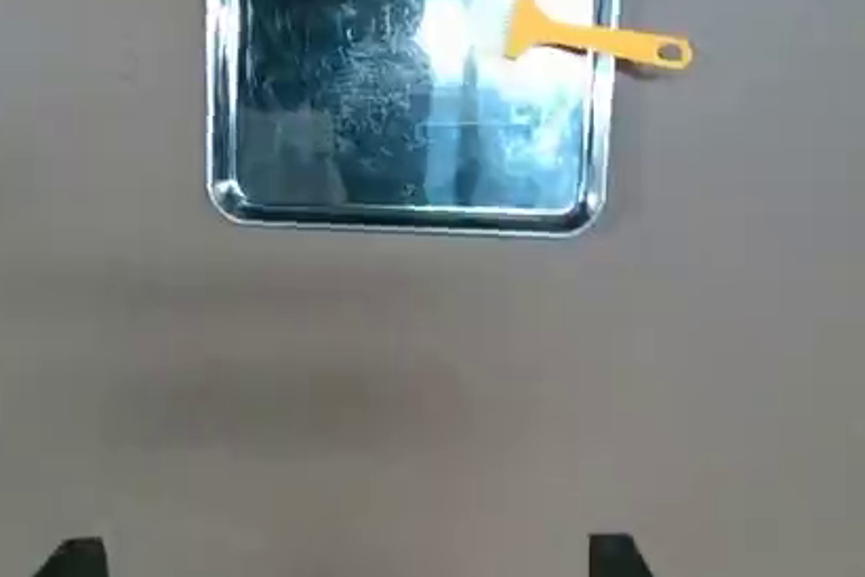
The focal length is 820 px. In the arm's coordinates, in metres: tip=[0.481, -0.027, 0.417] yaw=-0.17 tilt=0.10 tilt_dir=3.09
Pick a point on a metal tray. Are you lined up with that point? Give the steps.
Metal tray: pixel (367, 102)
Where the gripper would land: (450, 256)
Error right in the picture ≈ -0.055 m
Error up in the picture ≈ 0.106 m
Picture right, in the arm's axes = (cos(yaw), sin(yaw)) = (cos(-0.17), sin(-0.17)) = (0.986, -0.169)
Picture up, in the arm's axes = (-sin(yaw), cos(yaw)) = (0.169, 0.986)
Move = error right × picture right + error up × picture up = -0.055 × (0.986, -0.169) + 0.106 × (0.169, 0.986) = (-0.036, 0.114) m
Target = tip + move = (0.481, -0.027) + (-0.036, 0.114) = (0.445, 0.087) m
Length of the move = √((-0.036)² + 0.114²) = 0.120 m
Lined up (within 0.02 m)? 0.120 ≥ 0.02, so no
